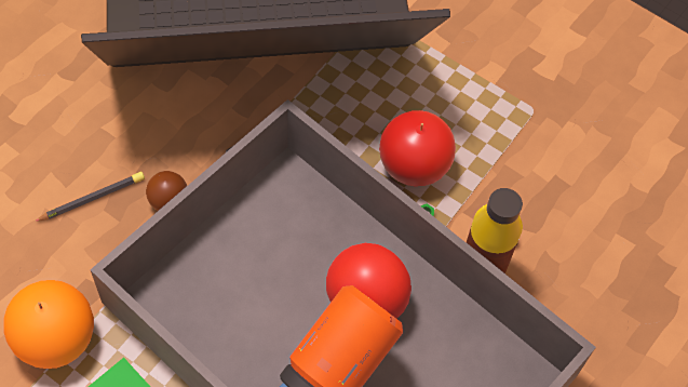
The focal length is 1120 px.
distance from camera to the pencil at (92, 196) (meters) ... 1.13
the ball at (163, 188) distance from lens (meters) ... 1.10
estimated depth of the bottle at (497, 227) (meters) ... 1.01
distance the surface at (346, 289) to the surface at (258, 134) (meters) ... 0.21
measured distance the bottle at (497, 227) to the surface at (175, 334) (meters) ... 0.32
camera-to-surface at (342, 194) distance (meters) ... 1.15
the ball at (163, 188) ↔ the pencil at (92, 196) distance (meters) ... 0.08
